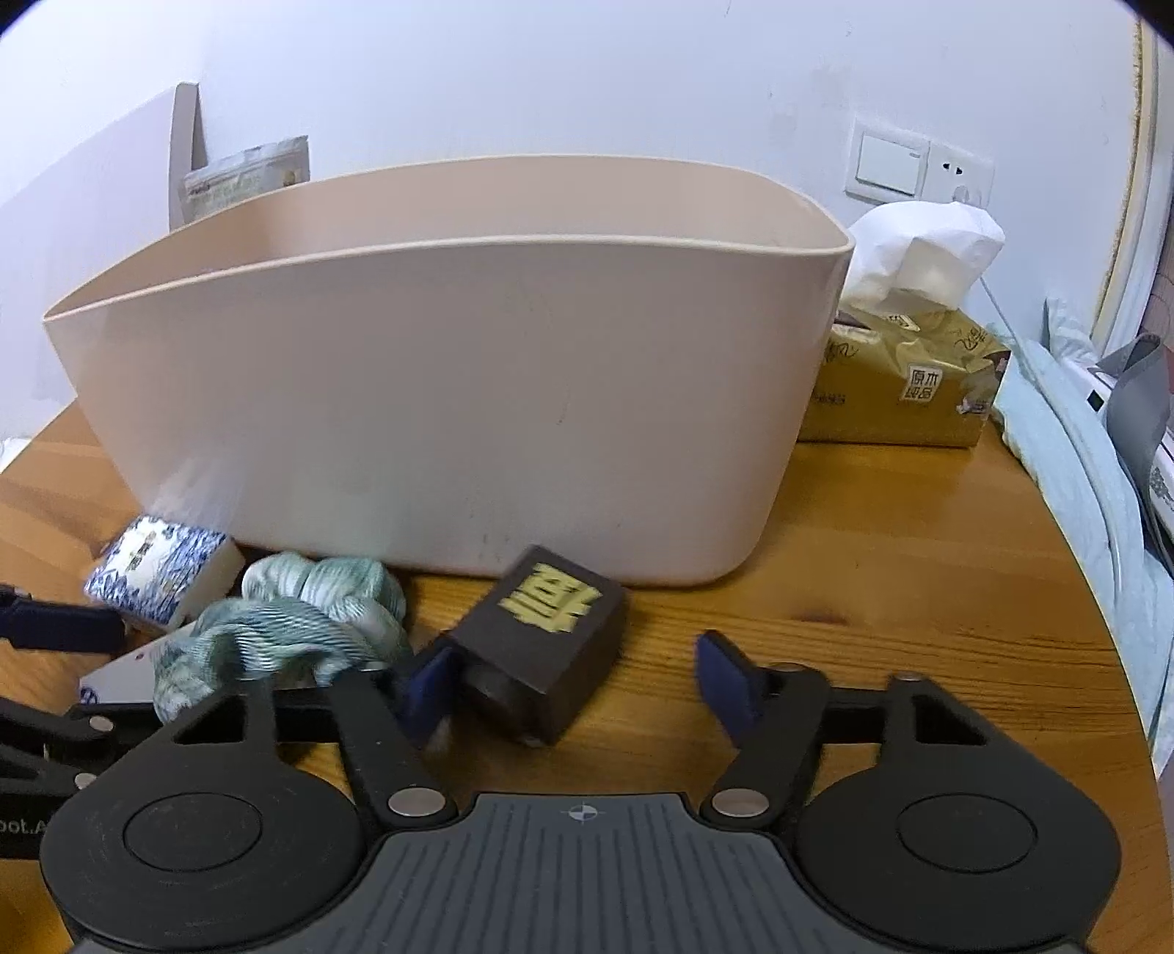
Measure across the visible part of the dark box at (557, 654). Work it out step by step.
Real size ~ 4.0 cm
Edge pixels: (483, 597), (598, 686)
Size in pixels = sqrt((598 - 483)**2 + (686 - 597)**2) = 145 px
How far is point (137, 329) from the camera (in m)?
0.110
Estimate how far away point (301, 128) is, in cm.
46.9
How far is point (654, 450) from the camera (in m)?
0.133
